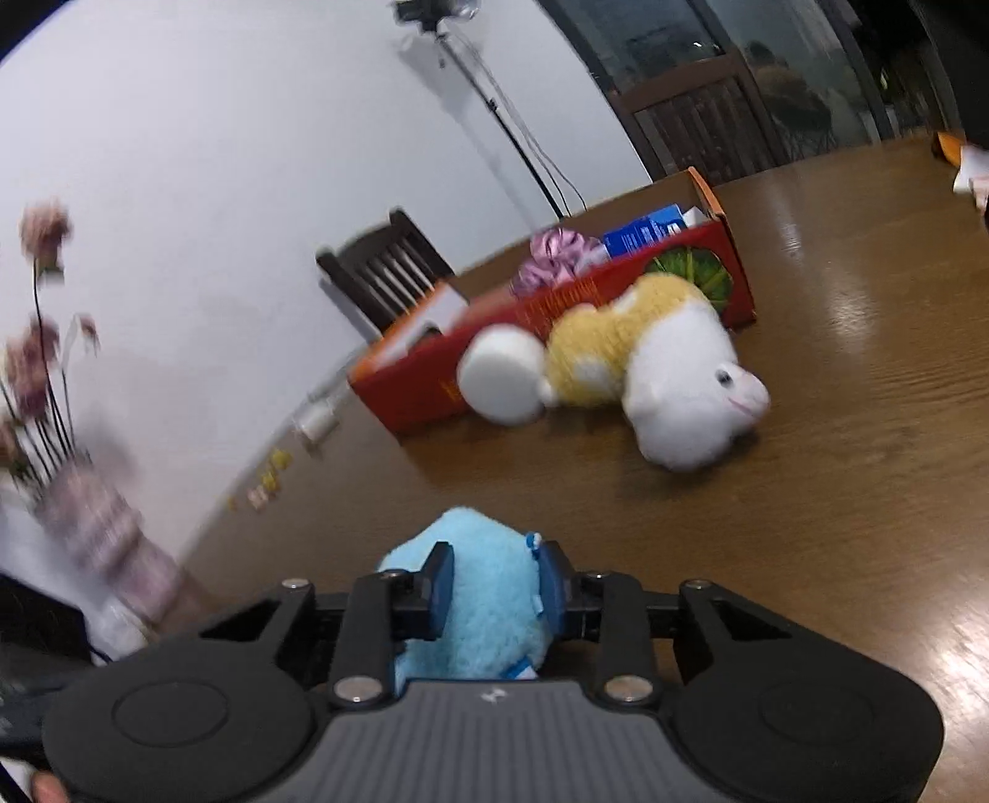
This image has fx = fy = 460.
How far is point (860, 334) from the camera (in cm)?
18.0
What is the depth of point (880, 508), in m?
0.119
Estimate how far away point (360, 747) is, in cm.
4.5
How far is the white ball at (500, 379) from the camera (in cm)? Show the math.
True span ≈ 6.8 cm
Opposite edges: (497, 324), (503, 425)
Span in pixels = √((503 - 497)² + (425 - 324)²) = 101 px
Distance from the camera = focal length · true span / span in pixels = 460 · 6.8 / 101 = 31.0 cm
